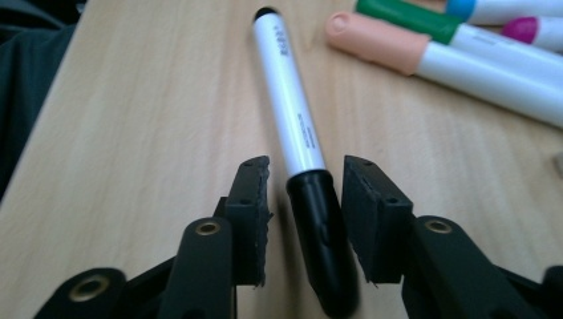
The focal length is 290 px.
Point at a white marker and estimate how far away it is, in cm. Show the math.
Pixel: (384, 43)
Edges: (441, 82), (453, 50)
Size in the image = √((453 - 441)² + (82 - 50)²) = 34 px
Actual size ≈ 1.4 cm
Distance = focal length × actual size / size in the image = 290 × 1.4 / 34 = 11.9 cm
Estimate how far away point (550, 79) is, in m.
0.115
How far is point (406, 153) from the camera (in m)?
0.119
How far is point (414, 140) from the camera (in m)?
0.122
